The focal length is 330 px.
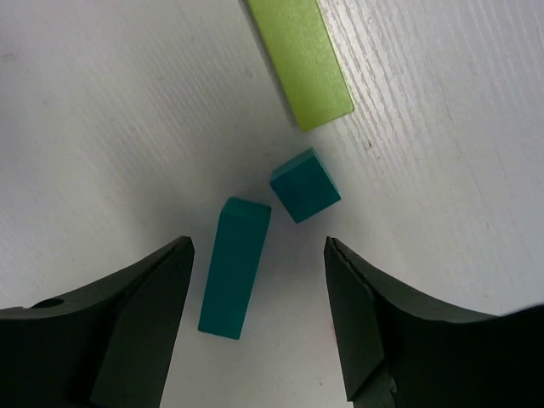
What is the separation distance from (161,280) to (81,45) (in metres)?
0.13

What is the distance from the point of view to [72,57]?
16.4cm

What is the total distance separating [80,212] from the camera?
19.3cm

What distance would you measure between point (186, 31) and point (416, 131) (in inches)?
4.80

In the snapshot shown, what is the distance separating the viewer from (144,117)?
172 millimetres

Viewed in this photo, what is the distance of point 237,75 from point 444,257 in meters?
0.15

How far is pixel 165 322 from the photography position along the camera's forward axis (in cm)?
11.5

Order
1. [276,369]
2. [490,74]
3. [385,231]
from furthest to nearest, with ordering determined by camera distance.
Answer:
[276,369] > [385,231] > [490,74]

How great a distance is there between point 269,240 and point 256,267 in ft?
0.08

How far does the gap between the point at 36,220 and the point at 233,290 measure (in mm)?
127

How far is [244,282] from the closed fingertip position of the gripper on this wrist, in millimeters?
35

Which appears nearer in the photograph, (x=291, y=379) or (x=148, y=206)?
(x=148, y=206)

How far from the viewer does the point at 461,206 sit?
17.8 cm

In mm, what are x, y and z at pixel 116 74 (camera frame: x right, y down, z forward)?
(-78, -68, 165)

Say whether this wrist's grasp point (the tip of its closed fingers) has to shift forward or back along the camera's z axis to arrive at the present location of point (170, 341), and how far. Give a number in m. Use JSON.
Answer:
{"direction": "back", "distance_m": 0.028}

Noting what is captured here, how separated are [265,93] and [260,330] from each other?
145 mm

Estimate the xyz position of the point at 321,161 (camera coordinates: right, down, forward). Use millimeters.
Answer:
(26, -25, 173)

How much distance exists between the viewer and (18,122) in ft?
0.58

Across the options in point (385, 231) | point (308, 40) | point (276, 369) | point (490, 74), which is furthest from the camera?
point (276, 369)

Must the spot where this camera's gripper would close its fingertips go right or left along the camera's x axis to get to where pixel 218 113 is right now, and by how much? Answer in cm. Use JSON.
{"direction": "left", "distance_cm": 2.1}

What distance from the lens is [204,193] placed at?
185 mm

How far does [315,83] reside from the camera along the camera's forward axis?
0.453 feet

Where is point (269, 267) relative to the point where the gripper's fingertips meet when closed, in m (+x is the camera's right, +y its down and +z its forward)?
(0.005, 0.018, 0.049)

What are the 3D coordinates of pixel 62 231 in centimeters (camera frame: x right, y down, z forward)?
(-12.6, 1.4, 19.9)

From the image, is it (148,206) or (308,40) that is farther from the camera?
(148,206)

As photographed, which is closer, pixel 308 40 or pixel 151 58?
pixel 308 40

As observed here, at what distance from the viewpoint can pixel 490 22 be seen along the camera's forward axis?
14.8 centimetres
